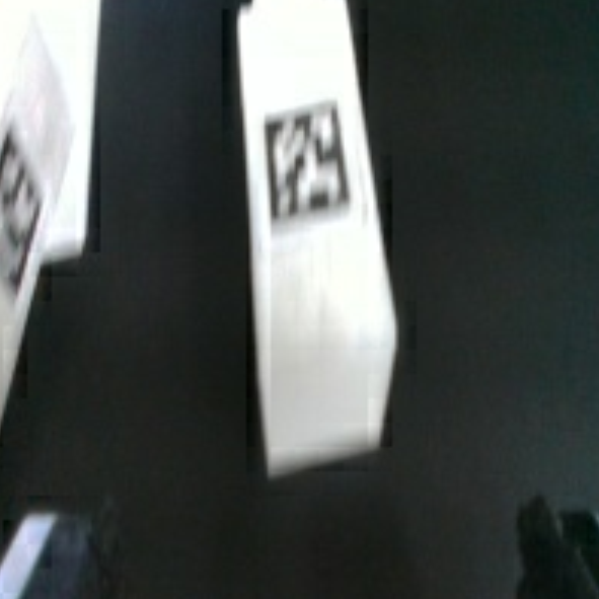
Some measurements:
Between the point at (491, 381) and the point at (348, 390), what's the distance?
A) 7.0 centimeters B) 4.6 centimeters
B
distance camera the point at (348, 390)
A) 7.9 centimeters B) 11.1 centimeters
B
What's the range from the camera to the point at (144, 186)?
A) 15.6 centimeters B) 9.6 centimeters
A
